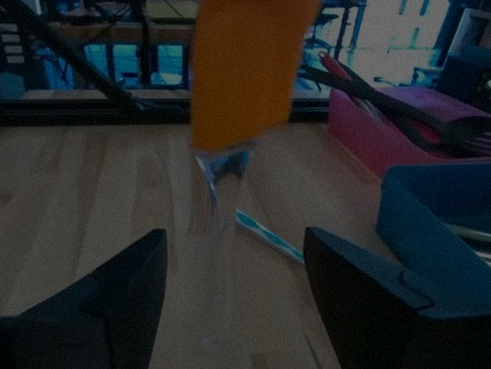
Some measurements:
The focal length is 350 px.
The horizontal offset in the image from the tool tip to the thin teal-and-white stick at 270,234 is 0.05 meters to the right.
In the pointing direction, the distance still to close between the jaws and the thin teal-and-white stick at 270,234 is 0.20 meters.
